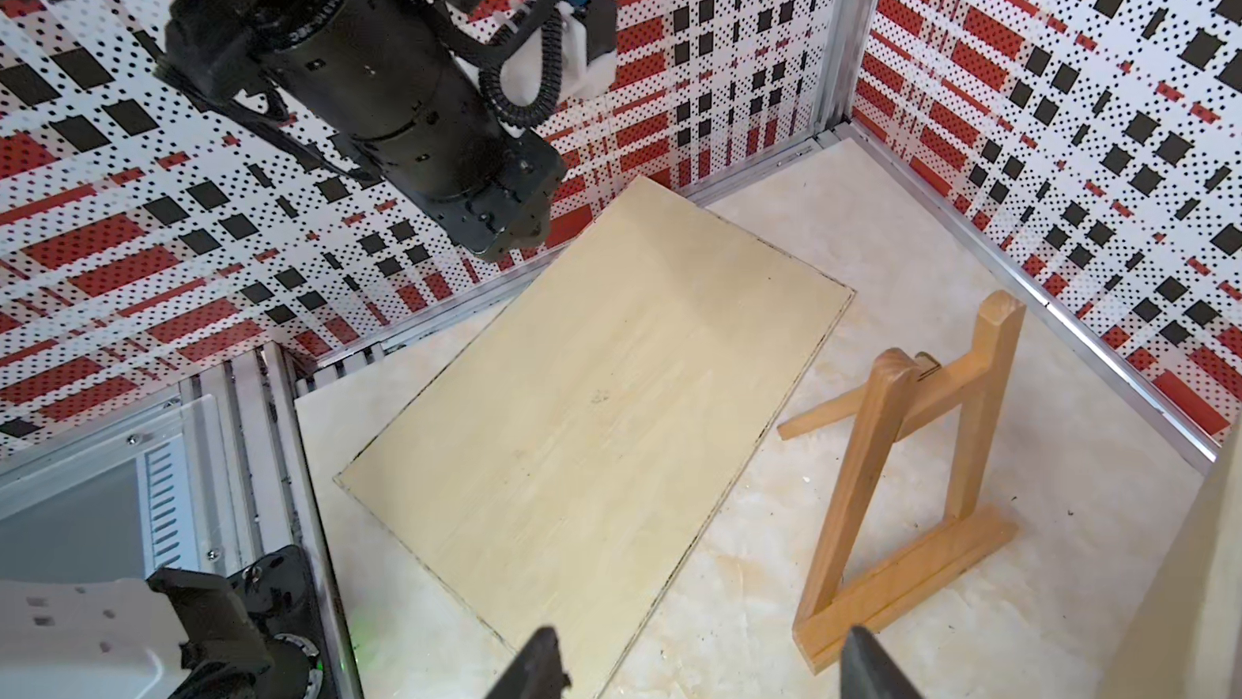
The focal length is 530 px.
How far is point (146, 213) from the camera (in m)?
0.417
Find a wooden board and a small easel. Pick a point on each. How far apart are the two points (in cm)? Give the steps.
Wooden board: pixel (553, 471), depth ≈ 48.9 cm
Small easel: pixel (911, 392), depth ≈ 25.8 cm
Gap across the image ≈ 24.8 cm
Depth gap = 48.9 - 25.8 = 23.1 cm
Distance = √(gap across the image² + depth gap²) = √(24.8² + 23.1²) = 33.9 cm
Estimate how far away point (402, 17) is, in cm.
19.3
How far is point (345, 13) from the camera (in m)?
0.175
